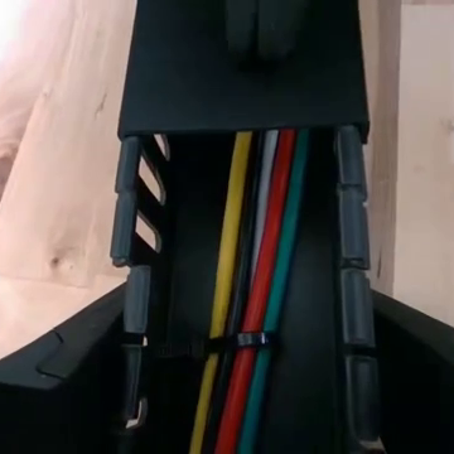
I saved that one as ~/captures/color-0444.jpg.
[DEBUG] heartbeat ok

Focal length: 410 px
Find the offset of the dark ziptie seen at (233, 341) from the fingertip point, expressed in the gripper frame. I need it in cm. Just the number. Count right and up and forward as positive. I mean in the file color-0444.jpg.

[-0.4, -0.5, -1.1]

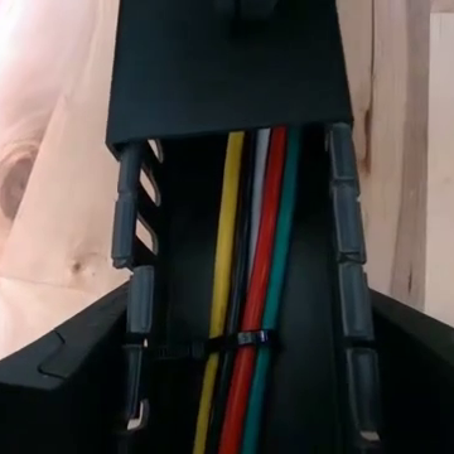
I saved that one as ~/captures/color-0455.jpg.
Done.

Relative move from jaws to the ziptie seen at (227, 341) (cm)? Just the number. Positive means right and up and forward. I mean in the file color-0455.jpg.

[-0.6, -0.5, -1.1]

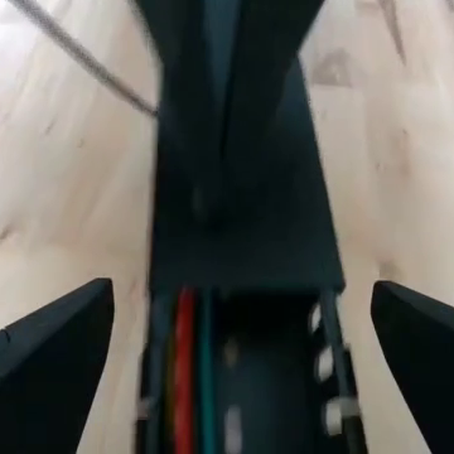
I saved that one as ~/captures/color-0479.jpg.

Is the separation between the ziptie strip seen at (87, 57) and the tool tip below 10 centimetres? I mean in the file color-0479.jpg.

No

